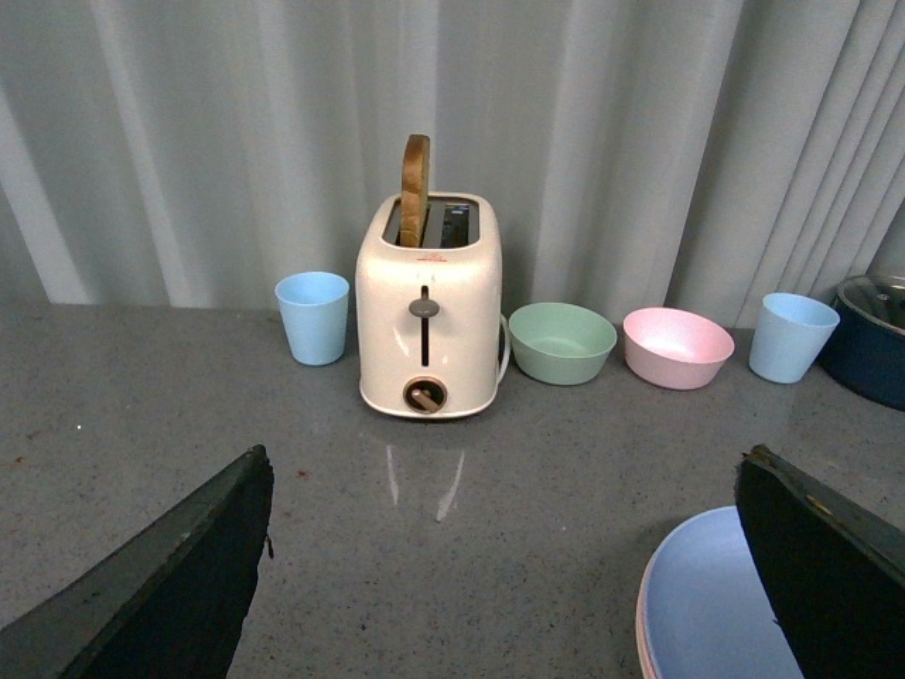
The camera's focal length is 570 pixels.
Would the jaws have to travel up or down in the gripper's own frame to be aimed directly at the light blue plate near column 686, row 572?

Down.

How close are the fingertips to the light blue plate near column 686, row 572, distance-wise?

Roughly 351 millimeters.

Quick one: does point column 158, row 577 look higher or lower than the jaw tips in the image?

Lower.

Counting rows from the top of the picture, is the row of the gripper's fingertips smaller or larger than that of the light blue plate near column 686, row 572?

Smaller.

